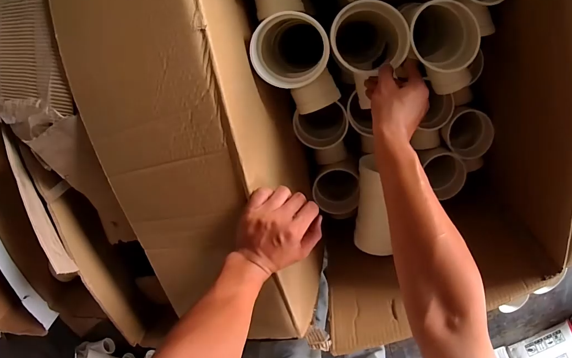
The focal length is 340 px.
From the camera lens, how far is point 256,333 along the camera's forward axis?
1.831 ft

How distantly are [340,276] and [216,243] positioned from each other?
33.4cm

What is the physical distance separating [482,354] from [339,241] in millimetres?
578

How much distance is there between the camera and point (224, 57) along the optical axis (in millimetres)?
399

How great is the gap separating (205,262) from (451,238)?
1.206 ft

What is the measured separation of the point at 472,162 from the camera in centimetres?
75.2

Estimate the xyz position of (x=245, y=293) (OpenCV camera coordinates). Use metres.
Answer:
(-0.051, 0.140, 0.395)

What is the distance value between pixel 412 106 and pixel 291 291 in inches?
13.60

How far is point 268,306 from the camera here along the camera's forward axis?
1.747ft

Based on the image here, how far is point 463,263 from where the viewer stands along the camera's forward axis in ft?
1.007

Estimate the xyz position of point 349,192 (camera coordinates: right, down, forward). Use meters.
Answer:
(0.164, 0.035, 0.868)

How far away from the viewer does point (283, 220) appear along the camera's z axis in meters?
0.440

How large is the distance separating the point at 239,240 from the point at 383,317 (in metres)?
0.312

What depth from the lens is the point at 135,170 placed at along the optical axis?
474 millimetres

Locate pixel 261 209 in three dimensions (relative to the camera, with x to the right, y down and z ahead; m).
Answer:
(-0.032, 0.039, 0.440)

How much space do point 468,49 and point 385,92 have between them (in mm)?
190

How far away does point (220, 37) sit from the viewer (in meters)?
0.396

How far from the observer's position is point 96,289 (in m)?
0.619
